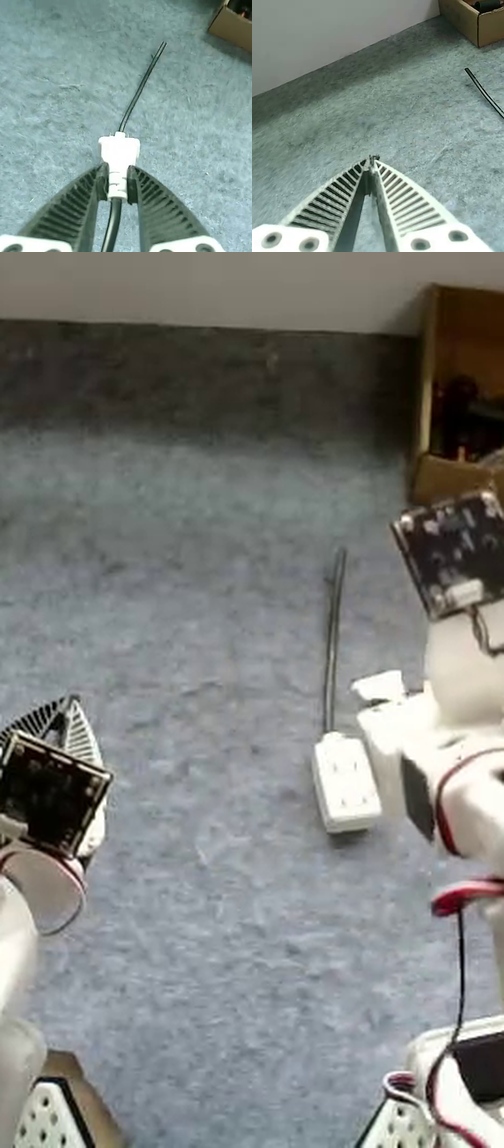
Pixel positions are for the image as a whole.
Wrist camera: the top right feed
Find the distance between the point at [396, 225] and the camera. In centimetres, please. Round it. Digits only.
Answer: 8
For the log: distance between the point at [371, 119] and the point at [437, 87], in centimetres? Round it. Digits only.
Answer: 10
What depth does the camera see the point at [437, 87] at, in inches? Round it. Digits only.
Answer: 12
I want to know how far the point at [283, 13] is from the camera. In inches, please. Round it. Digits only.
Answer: 15
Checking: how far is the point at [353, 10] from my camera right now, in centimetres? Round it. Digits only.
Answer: 41
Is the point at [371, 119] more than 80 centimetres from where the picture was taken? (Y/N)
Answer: N
